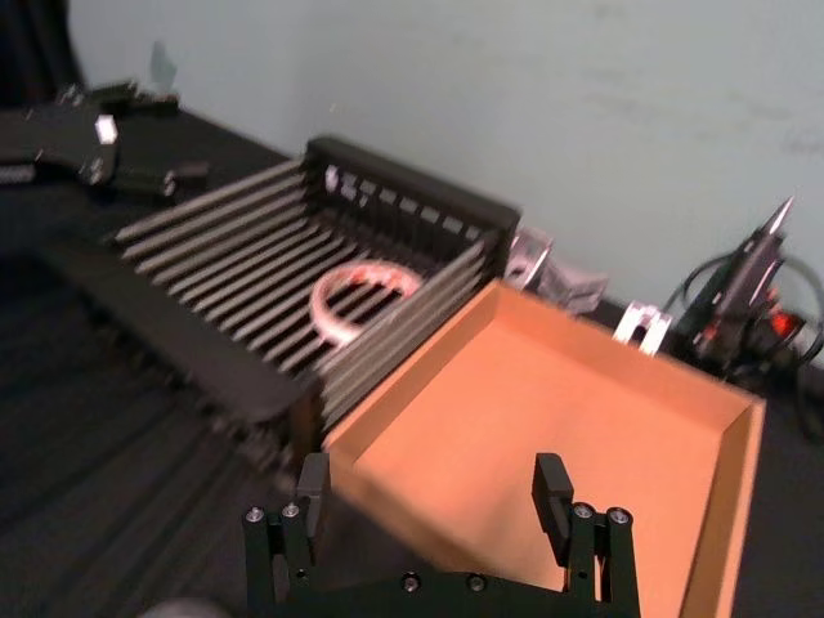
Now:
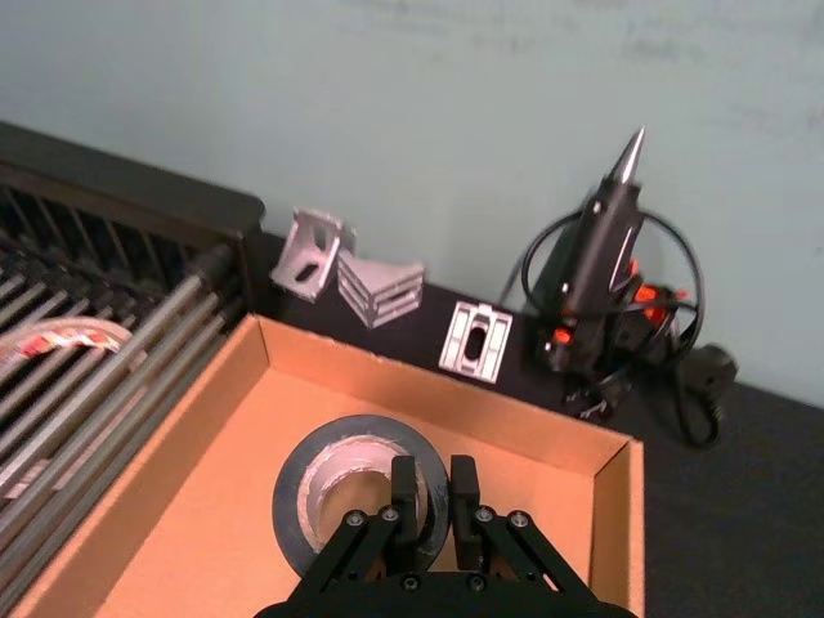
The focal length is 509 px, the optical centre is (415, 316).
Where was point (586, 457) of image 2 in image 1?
[718, 415]
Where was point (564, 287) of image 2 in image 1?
[714, 301]
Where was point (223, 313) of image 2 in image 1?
[480, 275]
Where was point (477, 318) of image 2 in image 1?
[644, 316]
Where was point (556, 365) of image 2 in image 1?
[701, 353]
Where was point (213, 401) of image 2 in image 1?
[467, 324]
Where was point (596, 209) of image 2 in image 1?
[746, 249]
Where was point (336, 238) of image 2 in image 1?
[545, 251]
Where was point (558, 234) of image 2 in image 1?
[714, 268]
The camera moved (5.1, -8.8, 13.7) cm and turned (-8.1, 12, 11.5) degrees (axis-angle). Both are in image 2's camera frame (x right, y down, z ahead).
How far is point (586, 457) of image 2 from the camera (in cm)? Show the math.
Same point in image 1: (718, 415)
Lens distortion: small
Without the rotation = (718, 415) rotated by (8.1, -12, -11.5) degrees = (591, 291)
Parallax in y = 291 - 457 = -166 px
Pixels from centre = 291 - 316 = -25 px
Depth = (focal length * move down - pixels from centre * move ahead) / parallax = (509 * (-8.8) - (-25) * 13.7) / (-166) = (-4479.2 - (-342.5)) / (-166) = -4136.7 / (-166) = 24.9 cm
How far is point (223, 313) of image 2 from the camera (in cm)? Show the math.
Same point in image 1: (480, 275)
Lens distortion: small
Without the rotation = (480, 275) rotated by (8.1, -12, -11.5) degrees = (357, 200)
Parallax in x = 357 - 223 = 134 px
Pixels from centre = 357 - 415 = -58 px
Depth = (focal length * move right - pixels from centre * move ahead) / parallax = (509 * 5.1 - (-58) * 13.7) / 134 = (2595.9 - (-794.6)) / 134 = 3390.5 / 134 = 25.3 cm
